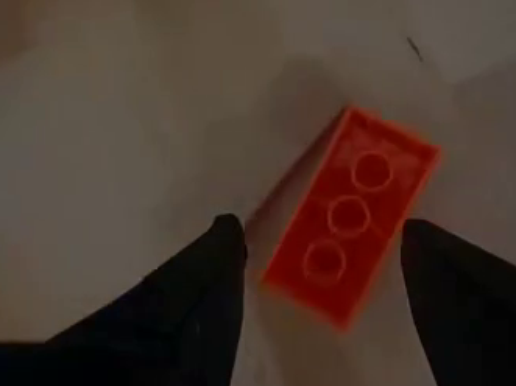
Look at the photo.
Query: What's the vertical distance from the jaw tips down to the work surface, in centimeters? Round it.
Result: 7
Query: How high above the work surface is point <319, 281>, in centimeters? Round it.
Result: 2
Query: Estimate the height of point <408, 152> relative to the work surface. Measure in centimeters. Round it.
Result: 2
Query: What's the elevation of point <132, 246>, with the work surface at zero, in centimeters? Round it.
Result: 0
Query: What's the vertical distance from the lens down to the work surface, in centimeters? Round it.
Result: 18
